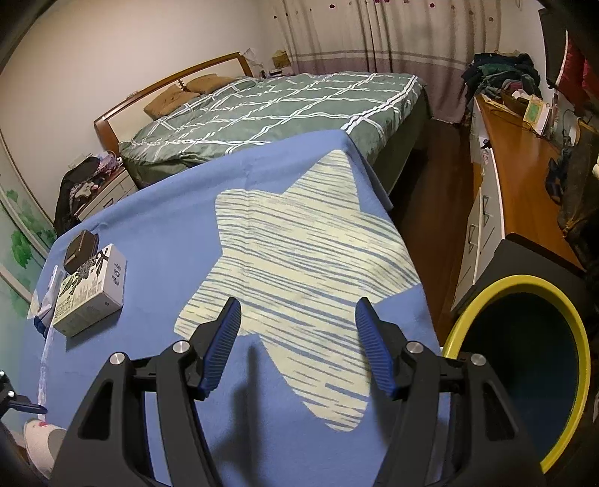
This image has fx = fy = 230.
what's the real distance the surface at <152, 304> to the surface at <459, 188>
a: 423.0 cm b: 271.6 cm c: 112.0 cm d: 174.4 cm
d: 174.4 cm
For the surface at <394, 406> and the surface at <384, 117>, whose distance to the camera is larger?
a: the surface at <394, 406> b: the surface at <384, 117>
b: the surface at <384, 117>
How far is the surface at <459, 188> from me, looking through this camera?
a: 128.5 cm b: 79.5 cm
a: 128.5 cm
